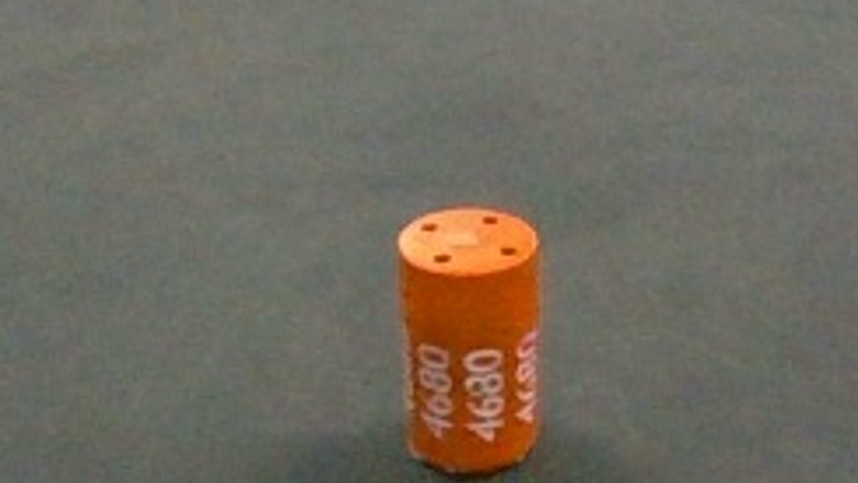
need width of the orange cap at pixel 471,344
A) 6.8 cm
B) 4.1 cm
B) 4.1 cm

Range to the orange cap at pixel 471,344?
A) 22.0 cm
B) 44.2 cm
B) 44.2 cm

